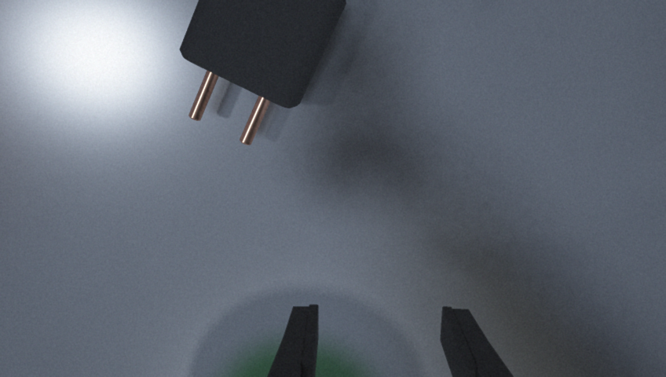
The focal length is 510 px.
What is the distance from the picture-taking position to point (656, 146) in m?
0.18

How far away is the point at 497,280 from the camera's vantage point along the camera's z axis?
198 mm

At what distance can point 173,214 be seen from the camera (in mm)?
197

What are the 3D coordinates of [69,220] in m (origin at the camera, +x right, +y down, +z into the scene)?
(-0.103, 0.012, 0.199)

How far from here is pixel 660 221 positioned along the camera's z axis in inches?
7.49

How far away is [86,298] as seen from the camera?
0.679 feet

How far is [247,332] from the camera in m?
0.21

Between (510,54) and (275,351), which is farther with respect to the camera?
(275,351)

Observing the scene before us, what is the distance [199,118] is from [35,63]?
6.7 cm

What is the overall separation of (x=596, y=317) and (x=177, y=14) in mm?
194

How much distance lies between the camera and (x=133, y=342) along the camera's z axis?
0.693 ft

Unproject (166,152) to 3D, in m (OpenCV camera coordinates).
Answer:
(-0.062, -0.013, 0.191)

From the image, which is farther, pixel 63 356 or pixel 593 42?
pixel 63 356

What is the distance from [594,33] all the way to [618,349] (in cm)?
12.3

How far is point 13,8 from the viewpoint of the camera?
0.593 ft

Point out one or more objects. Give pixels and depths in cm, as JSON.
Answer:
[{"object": "plug", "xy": [259, 49], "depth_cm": 15.7}]

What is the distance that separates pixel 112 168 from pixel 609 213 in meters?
0.19
